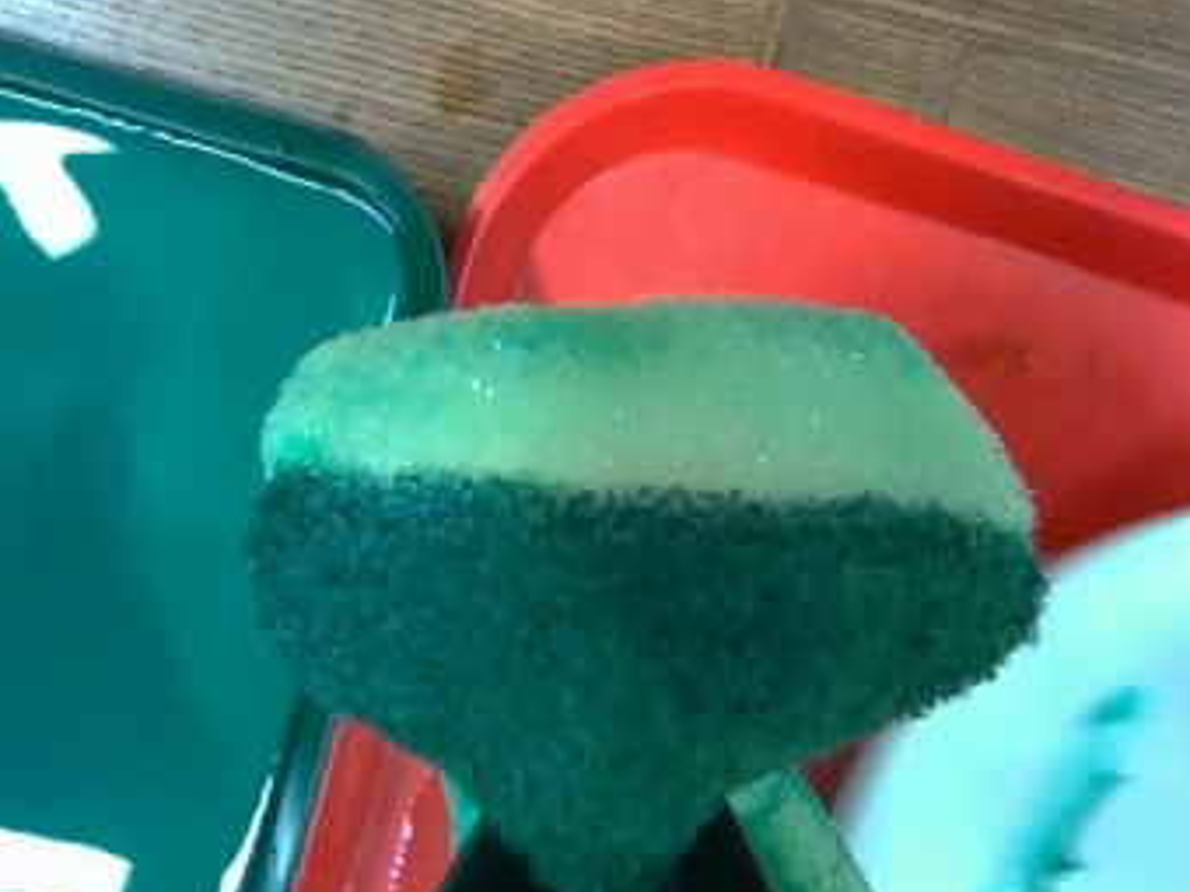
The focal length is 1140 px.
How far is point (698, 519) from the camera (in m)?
0.07
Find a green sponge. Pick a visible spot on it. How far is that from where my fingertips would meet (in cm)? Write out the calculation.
Where the fingertips would meet: pixel (606, 824), depth ≈ 9.5 cm
Green sponge: pixel (638, 543), depth ≈ 6.5 cm
Forward = object depth - fingertip depth = 6.5 - 9.5 = -3.0 cm
Right of the fingertips ≈ 0.2 cm
Down from the fingertips ≈ -2.7 cm
Total distance = √(forward² + right² + down²) = √((-3.0)² + 0.2² + (-2.7)²) = 4.0 cm
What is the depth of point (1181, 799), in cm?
24.5
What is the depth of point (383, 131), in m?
0.21
